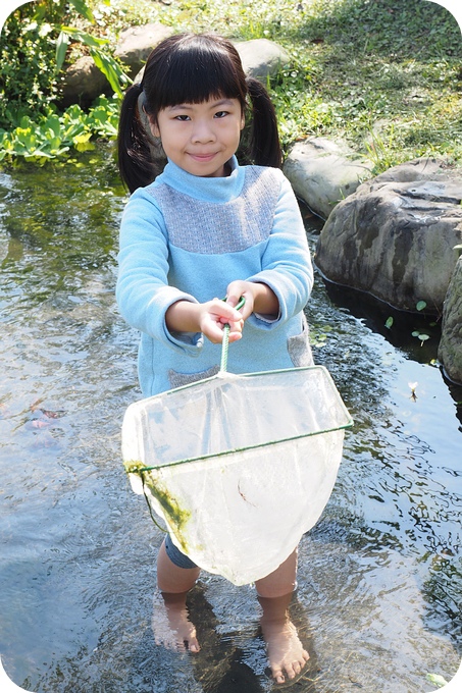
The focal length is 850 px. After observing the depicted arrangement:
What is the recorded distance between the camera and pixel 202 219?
7.22 feet

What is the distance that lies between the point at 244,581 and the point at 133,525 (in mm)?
887

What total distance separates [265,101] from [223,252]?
0.54 m

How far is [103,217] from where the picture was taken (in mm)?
5477

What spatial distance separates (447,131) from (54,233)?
8.39 ft

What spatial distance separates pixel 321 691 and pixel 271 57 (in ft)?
17.9

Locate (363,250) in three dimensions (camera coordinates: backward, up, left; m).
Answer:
(-4.38, 0.49, -0.68)

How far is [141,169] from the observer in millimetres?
2508

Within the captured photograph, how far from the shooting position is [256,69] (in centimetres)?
655

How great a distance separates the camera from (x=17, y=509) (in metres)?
2.93

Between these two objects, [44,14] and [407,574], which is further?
[44,14]

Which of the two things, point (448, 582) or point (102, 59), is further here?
point (102, 59)

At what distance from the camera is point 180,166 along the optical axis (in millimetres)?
2227

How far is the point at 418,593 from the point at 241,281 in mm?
1160

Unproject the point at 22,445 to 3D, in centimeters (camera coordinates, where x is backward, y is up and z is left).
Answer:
(-327, -38, 80)

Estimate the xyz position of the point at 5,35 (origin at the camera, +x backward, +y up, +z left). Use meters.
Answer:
(-7.11, 2.60, 1.88)

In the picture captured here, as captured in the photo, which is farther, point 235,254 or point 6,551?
point 6,551

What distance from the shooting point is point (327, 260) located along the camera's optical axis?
459 cm

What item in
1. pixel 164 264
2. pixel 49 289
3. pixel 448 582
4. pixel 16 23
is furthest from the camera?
pixel 16 23

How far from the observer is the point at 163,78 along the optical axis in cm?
211

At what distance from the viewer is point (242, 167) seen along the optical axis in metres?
2.36

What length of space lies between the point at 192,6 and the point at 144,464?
7.36 metres

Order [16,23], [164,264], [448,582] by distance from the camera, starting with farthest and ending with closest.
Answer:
[16,23]
[448,582]
[164,264]
